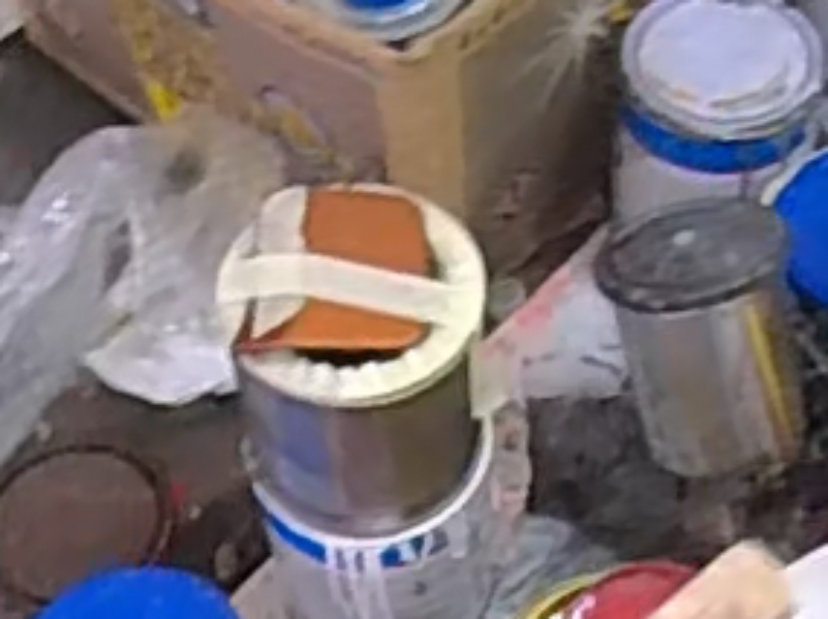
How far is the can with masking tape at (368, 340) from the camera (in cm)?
66.6
